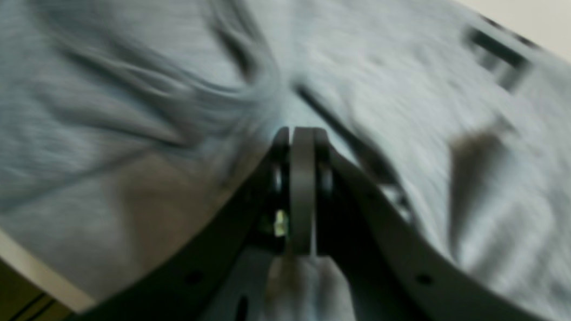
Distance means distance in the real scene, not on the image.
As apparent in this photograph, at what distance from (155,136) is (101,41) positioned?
71 millimetres

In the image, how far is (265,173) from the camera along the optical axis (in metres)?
0.10

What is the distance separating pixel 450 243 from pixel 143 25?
220mm

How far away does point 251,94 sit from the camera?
17.3 cm

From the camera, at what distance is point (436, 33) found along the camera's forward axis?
6.55 inches

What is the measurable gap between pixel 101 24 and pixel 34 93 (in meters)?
0.06

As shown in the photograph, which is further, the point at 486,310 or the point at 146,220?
the point at 146,220

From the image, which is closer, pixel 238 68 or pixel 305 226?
pixel 305 226

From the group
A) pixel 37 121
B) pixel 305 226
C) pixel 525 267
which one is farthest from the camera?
pixel 37 121

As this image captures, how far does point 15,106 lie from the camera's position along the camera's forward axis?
192 millimetres

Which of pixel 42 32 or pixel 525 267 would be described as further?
pixel 42 32

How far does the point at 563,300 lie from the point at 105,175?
0.26 metres

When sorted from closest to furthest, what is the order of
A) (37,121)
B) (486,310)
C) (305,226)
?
(486,310)
(305,226)
(37,121)

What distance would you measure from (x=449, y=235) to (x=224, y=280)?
0.426 feet

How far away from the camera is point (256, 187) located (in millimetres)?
89

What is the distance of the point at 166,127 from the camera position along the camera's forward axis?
18.3 centimetres

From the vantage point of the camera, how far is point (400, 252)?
0.204ft

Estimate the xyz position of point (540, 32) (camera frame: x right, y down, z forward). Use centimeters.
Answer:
(14.9, -7.5, 16.4)

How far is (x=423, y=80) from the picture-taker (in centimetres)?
15.8

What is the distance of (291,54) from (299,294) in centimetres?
13.3

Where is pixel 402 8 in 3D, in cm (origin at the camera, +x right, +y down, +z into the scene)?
(6.9, -8.9, 17.3)

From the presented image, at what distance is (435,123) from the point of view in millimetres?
153

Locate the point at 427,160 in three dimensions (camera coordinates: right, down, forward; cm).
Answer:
(7.3, 0.0, 14.6)
